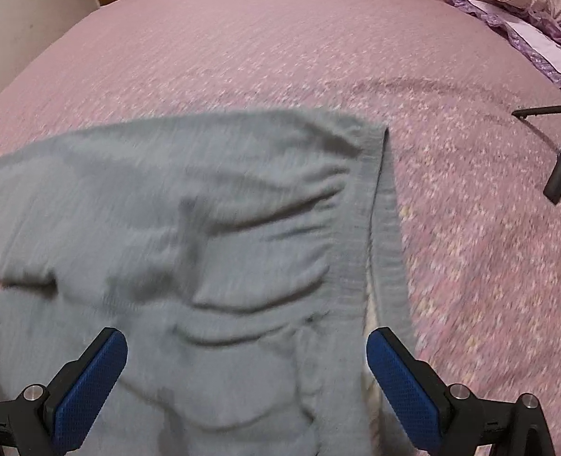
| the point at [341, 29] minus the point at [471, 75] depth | 7.3 centimetres |
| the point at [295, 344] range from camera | 14.9 centimetres |
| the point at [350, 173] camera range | 20.7 centimetres |
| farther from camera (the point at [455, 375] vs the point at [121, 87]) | the point at [121, 87] |
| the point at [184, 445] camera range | 11.9 centimetres |
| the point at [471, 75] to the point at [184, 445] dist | 50.1 centimetres |
